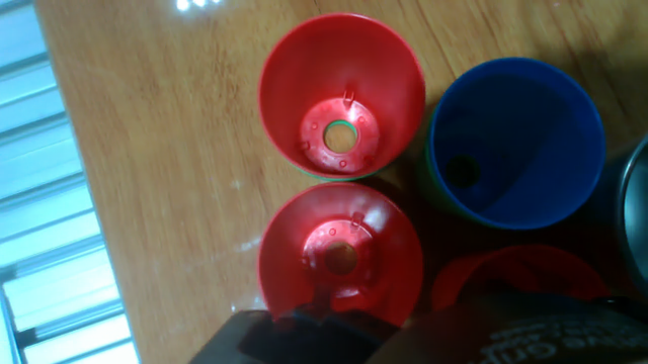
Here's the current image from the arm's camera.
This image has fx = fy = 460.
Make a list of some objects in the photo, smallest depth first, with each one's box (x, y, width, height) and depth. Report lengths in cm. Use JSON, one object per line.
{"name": "red plastic cup", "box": [258, 13, 167, 167], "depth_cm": 26.1}
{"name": "blue plastic cup", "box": [419, 58, 186, 172], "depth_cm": 27.3}
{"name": "red plastic cup", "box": [257, 182, 166, 144], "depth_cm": 29.9}

